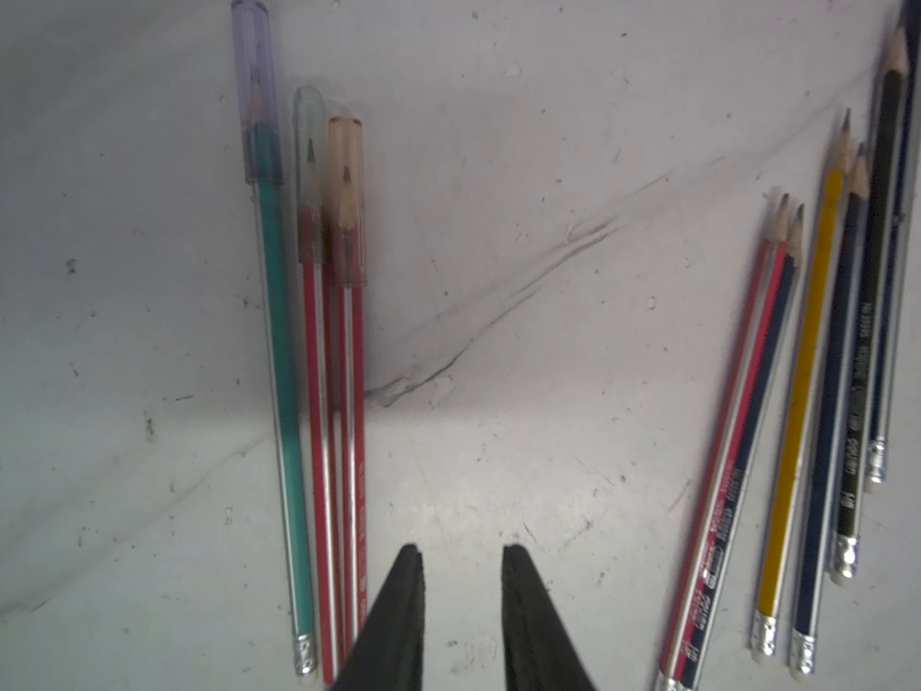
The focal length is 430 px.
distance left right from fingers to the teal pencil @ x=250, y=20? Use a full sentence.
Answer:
With respect to the gripper tips, the lateral displacement of the teal pencil @ x=250, y=20 is 65 mm left.
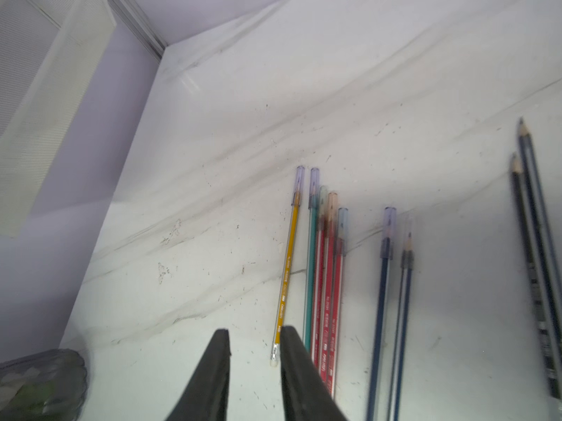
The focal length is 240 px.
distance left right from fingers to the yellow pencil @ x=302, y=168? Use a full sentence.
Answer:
With respect to the gripper tips, the lateral displacement of the yellow pencil @ x=302, y=168 is 59 mm right.
